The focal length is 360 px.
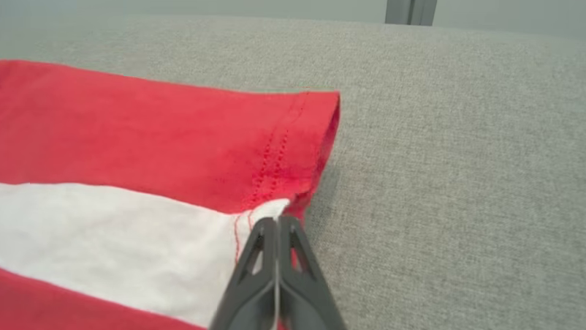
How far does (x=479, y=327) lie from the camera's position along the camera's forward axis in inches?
4.89

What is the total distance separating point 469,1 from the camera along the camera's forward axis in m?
0.55

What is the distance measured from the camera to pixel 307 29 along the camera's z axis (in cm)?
32.2

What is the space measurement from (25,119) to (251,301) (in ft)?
0.54

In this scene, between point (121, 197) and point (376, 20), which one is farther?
point (376, 20)

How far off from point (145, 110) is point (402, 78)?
6.35 inches

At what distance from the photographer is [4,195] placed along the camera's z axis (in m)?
0.14

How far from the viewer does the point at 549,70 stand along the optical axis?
0.24m

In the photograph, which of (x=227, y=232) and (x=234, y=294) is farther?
(x=227, y=232)

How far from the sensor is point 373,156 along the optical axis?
18.7cm

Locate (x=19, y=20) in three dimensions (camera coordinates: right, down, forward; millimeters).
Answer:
(-331, -177, 424)

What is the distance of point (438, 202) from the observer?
164 mm

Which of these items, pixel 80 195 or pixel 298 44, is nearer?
pixel 80 195

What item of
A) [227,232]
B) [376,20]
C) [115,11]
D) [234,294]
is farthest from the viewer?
[115,11]

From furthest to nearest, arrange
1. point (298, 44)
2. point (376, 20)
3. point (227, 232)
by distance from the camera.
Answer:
point (376, 20)
point (298, 44)
point (227, 232)

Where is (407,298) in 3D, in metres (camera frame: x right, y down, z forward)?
(0.042, 0.049, 0.133)

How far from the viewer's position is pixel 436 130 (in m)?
0.20

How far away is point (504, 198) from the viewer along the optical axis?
0.16m

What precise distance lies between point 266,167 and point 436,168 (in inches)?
3.54

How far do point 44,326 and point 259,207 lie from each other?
8.9 centimetres

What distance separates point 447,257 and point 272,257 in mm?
90

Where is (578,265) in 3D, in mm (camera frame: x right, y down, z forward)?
(107, 38, 139)
